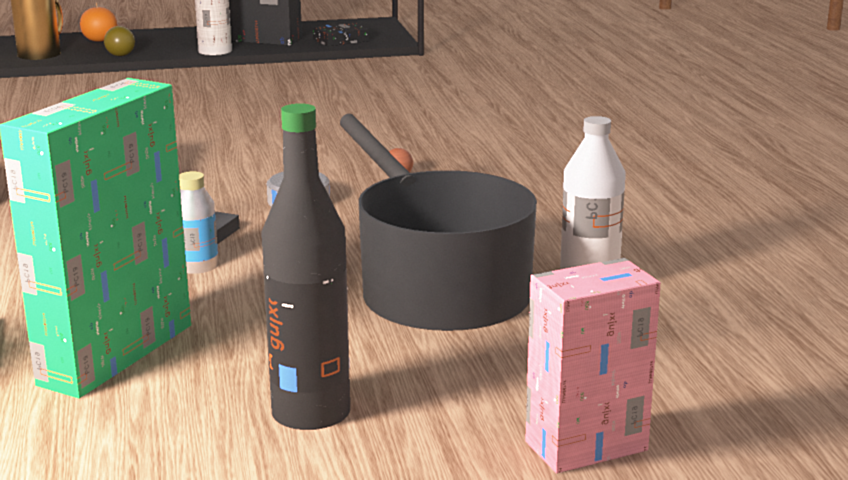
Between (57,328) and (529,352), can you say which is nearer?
(529,352)

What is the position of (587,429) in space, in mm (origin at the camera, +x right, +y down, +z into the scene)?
(143, 166, 1115)

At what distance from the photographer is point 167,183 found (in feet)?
4.29

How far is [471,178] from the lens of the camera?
1.51m

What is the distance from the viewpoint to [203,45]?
2421mm

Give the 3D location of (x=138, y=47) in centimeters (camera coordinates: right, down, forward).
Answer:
(-55.6, -37.5, 247.7)

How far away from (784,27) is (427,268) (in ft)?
5.32

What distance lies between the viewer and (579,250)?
144.4 cm

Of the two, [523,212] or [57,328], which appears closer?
[57,328]

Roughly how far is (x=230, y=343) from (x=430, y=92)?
0.99 meters

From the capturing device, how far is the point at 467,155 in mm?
1924

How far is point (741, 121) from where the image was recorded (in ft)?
6.82

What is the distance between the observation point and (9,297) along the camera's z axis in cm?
146.0

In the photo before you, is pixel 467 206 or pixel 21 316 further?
pixel 467 206

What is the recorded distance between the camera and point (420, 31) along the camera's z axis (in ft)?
8.08

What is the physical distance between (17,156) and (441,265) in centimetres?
44.4

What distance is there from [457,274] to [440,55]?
3.939 feet

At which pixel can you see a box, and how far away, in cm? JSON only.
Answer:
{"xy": [98, 231], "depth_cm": 122.5}
